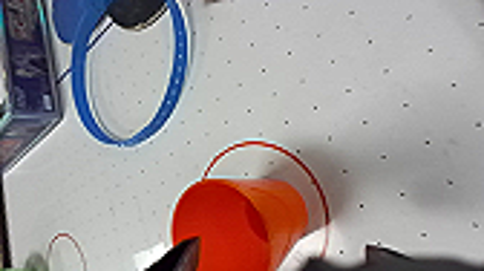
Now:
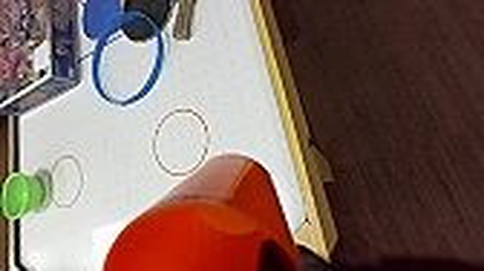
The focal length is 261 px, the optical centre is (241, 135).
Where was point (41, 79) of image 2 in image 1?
[1, 121]
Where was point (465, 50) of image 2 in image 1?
out of view
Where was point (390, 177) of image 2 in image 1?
out of view
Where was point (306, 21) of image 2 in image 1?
out of view
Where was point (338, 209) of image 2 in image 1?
hidden
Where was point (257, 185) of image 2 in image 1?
on the gripper
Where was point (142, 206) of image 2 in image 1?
out of view
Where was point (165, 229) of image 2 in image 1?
out of view
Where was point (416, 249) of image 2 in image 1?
out of view
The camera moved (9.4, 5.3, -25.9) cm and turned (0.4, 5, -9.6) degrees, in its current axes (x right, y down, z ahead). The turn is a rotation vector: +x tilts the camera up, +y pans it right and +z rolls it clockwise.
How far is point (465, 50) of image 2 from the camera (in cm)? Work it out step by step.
Same point in image 1: out of view, so can't triangulate
Estimated depth ≈ 92.5 cm
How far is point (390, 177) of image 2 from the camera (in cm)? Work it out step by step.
Same point in image 1: out of view, so can't triangulate
Estimated depth ≈ 97.7 cm
